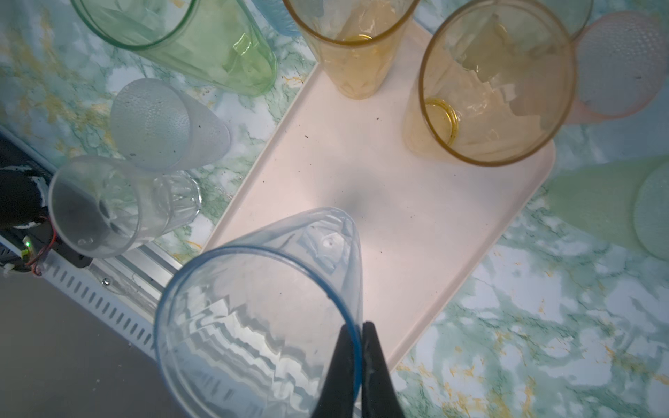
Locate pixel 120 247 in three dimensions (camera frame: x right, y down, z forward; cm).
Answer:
(-20.3, 3.7, 20.3)

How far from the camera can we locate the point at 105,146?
0.286 metres

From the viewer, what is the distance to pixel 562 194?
24.7cm

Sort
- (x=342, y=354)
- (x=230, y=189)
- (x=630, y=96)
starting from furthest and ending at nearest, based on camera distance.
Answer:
1. (x=230, y=189)
2. (x=630, y=96)
3. (x=342, y=354)

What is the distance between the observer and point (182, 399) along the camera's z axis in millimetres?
96

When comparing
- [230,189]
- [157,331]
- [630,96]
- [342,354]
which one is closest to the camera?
[342,354]

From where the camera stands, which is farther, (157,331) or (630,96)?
(630,96)

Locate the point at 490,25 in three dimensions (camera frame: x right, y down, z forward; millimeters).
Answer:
(80, -98, 138)

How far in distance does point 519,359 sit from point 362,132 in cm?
32.4

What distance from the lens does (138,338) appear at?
30.6 cm

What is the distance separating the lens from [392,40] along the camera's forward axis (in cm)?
13.7

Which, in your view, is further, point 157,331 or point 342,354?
point 157,331

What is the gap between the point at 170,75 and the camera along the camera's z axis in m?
0.273

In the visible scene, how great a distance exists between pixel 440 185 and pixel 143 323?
16.15 inches

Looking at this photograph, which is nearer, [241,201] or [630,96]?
[630,96]

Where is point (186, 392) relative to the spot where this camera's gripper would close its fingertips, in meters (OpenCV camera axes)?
(-0.069, 0.024, 0.004)

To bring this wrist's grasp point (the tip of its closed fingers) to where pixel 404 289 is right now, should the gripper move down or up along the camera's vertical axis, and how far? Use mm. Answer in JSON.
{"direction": "down", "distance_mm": 49}

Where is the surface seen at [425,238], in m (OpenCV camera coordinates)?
(0.085, 0.040, 0.277)

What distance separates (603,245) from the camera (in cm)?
27.3

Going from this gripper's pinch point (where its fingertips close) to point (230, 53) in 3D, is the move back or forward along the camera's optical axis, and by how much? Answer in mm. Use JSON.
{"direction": "forward", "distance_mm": 83}

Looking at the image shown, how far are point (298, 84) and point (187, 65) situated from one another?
0.126 m

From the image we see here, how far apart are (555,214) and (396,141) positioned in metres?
0.199

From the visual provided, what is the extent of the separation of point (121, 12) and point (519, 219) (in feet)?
1.254

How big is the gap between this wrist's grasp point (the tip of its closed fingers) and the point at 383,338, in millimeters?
229

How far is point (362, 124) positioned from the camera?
0.876 ft

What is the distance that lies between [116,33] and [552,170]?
39.2cm

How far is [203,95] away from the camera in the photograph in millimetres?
274
